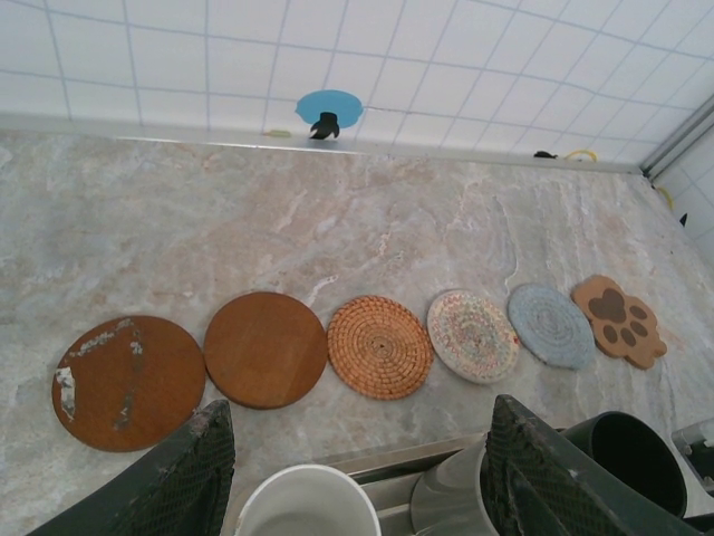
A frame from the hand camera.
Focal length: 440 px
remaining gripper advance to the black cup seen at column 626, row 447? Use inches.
approximately 7 in

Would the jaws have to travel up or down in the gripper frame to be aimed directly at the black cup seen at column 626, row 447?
down

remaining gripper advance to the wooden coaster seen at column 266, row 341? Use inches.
approximately 10 in

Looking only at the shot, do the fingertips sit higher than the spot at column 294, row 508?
yes

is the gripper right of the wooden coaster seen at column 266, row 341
yes

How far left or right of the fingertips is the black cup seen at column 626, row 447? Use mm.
218 mm to the right

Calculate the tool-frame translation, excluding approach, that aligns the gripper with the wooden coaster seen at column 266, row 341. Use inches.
3 in to the left / 6 in down

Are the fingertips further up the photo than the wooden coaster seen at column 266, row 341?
no

